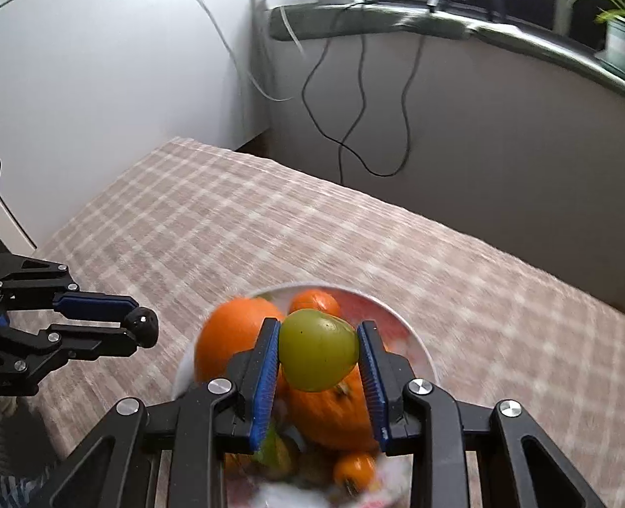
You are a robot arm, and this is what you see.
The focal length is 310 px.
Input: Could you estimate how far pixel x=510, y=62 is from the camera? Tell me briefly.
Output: Its depth is about 33.7 cm.
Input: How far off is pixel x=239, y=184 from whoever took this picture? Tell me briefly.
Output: I'd say 38.9 cm.
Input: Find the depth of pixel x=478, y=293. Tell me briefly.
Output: Around 25.4 cm.
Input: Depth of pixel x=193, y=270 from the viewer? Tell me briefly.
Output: Depth: 30.2 cm.
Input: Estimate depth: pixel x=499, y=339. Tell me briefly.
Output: Looks like 22.2 cm.
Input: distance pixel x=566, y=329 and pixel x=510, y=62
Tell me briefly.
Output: Approximately 40.1 cm.
